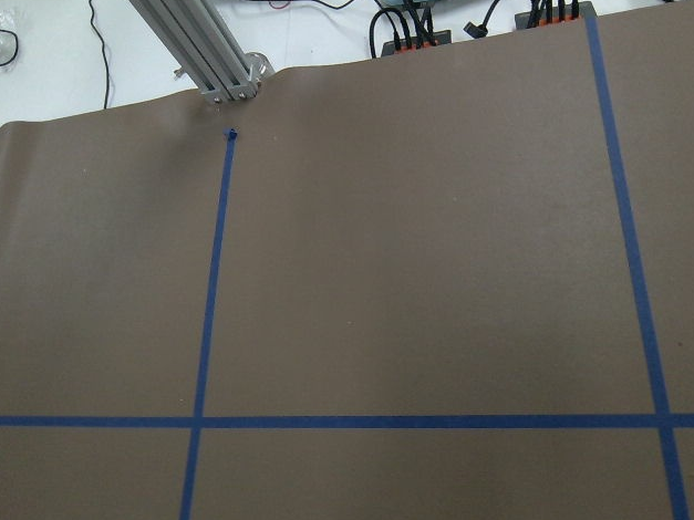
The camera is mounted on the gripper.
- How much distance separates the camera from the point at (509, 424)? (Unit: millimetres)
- The depth is 410 millimeters.
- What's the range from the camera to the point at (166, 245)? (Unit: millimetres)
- The camera is 574 millimeters from the point at (166, 245).
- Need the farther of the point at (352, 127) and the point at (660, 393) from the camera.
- My answer is the point at (352, 127).
